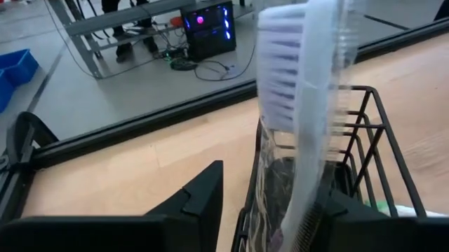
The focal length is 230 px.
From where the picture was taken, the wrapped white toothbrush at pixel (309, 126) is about 5.6 cm away.
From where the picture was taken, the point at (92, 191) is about 24.3 cm away.
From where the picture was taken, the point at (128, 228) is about 3.5 cm away.
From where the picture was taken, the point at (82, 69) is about 253.2 cm away.
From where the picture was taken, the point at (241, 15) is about 285.5 cm away.
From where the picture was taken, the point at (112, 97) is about 200.6 cm away.
